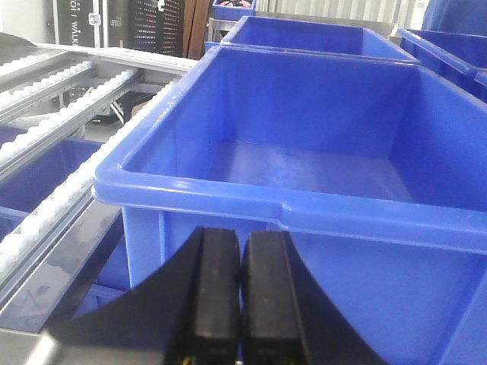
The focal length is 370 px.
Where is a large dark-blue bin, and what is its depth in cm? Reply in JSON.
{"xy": [268, 33], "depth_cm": 97.4}
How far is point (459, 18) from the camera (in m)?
0.972
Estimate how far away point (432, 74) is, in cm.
55.8
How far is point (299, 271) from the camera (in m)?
0.094
